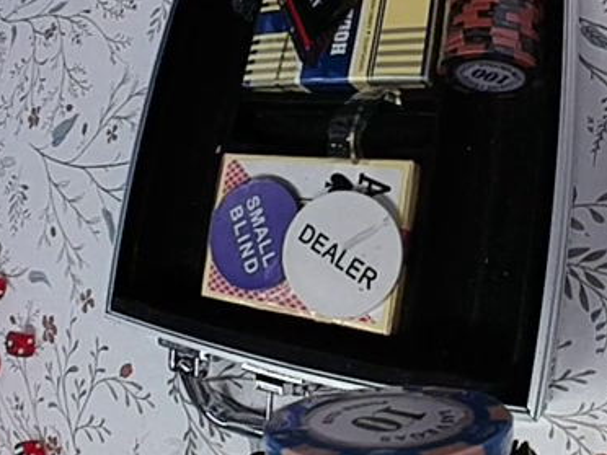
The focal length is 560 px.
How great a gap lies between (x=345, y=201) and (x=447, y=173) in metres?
0.040

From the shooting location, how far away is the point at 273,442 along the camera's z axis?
81mm

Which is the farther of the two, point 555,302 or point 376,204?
point 376,204

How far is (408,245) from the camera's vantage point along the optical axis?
19.5 cm

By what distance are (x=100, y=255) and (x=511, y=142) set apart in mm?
241

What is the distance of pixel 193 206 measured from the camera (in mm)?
258

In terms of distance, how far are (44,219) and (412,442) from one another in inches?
13.67

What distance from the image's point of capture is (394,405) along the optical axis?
0.300 feet

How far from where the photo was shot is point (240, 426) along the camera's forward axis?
0.246m

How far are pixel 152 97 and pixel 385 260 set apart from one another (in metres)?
0.153

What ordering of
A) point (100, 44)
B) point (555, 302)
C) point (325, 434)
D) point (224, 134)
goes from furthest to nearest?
point (100, 44) > point (224, 134) > point (555, 302) > point (325, 434)

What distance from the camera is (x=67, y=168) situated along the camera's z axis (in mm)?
355

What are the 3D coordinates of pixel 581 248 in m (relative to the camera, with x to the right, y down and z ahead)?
(0.102, 0.009, 0.187)

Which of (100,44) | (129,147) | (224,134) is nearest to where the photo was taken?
(224,134)

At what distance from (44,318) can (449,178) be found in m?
0.280

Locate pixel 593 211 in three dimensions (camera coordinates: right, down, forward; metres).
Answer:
(0.107, -0.005, 0.186)

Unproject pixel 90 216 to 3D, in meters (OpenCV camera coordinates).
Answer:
(-0.134, -0.006, 0.333)

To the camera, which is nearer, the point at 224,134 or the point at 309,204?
the point at 309,204

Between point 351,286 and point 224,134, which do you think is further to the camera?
point 224,134

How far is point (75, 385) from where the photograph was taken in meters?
0.318

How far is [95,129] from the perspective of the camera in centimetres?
34.5

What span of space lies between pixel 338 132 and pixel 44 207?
9.94 inches

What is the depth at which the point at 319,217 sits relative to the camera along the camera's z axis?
8.20 inches
